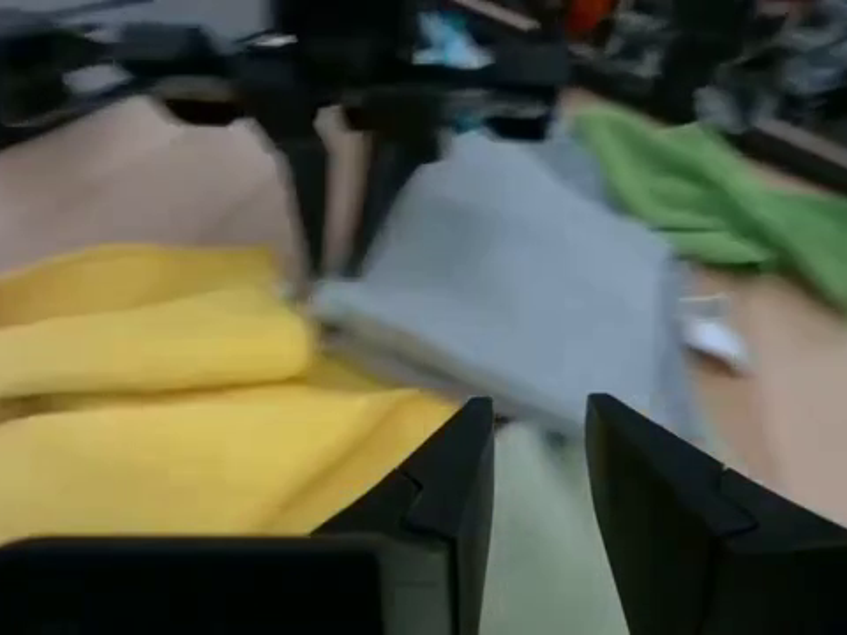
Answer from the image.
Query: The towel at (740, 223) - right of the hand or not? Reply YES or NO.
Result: YES
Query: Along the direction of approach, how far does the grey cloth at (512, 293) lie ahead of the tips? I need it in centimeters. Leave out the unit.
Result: 15.7
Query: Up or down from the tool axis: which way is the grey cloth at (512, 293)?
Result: down
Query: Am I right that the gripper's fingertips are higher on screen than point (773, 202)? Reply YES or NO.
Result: NO
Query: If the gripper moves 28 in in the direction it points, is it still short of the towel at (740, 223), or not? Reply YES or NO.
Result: NO
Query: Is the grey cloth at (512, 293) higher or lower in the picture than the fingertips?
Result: higher
